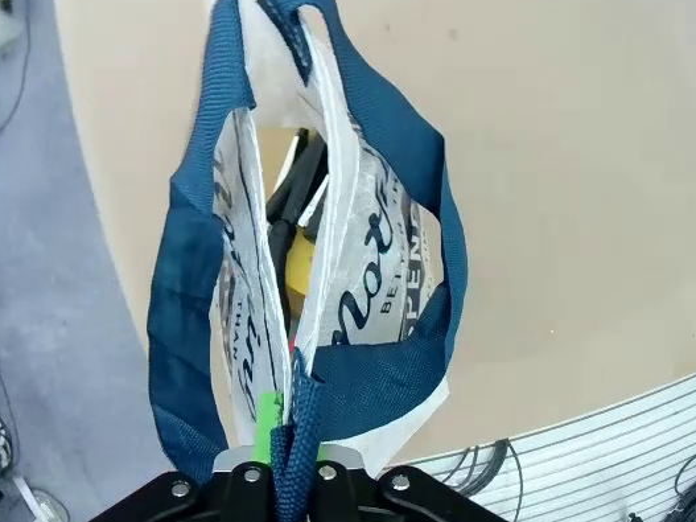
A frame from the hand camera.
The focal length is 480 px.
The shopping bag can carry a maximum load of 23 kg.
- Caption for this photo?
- Gripper holding a blue-handled shopping bag
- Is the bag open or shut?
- Partly open
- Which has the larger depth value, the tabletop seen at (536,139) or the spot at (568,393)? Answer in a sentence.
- Comparing how far the tabletop seen at (536,139) and the spot at (568,393) are from the camera, the farther is the spot at (568,393).
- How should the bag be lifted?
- By its fabric handles
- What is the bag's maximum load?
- The bag's maximum load is 23 kg.
